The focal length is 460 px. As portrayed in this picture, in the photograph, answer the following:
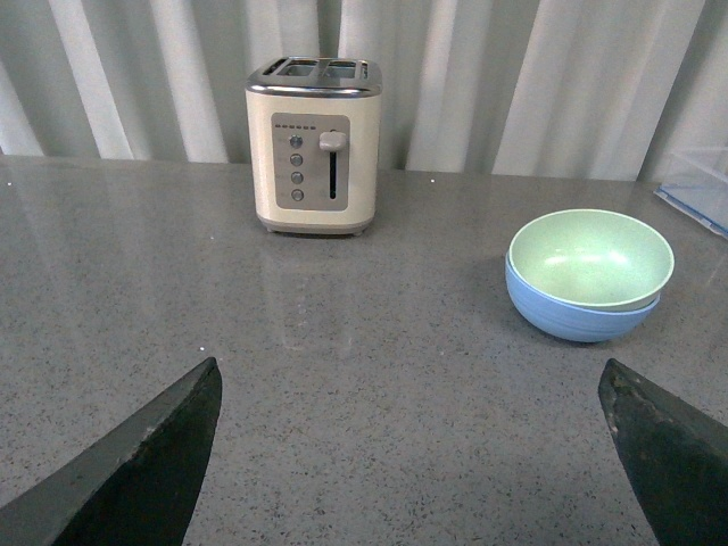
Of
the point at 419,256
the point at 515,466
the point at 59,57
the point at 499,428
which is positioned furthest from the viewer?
the point at 59,57

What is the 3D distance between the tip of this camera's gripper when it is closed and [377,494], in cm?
20.7

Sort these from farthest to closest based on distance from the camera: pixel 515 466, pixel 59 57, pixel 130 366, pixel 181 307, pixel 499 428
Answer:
pixel 59 57 → pixel 181 307 → pixel 130 366 → pixel 499 428 → pixel 515 466

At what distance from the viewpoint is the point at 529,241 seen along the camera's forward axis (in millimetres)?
447

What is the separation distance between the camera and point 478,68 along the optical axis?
2.269 feet

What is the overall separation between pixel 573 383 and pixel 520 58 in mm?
543

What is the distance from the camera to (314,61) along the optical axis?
25.47 inches

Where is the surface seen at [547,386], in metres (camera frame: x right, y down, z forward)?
(0.147, 0.085, 0.361)

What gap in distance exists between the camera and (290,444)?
12.06 inches

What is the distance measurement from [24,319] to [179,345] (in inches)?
6.15

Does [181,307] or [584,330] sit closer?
[584,330]

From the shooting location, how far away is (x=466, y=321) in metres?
0.431

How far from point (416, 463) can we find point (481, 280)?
250mm

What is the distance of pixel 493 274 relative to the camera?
0.506m

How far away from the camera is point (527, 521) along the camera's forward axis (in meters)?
0.266

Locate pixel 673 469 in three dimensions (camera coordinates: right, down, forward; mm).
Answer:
(55, 34, 80)

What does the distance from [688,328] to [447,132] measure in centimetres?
46.4

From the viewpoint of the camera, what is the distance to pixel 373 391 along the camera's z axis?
35.0cm

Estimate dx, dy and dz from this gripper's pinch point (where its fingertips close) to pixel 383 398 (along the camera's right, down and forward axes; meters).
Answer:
(0.006, 0.069, 0.243)

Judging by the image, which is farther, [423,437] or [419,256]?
[419,256]

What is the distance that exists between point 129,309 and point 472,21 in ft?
1.963

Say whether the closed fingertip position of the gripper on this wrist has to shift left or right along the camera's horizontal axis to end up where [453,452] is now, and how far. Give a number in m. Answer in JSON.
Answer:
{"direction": "right", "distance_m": 0.052}

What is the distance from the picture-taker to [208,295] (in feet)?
1.493

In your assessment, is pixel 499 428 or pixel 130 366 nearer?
pixel 499 428

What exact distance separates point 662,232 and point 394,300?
0.427 m

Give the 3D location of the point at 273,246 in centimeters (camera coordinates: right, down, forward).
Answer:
(-10.9, -4.0, 54.8)

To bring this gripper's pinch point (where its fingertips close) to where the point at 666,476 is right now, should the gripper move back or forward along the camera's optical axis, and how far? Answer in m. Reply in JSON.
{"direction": "back", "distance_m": 0.020}
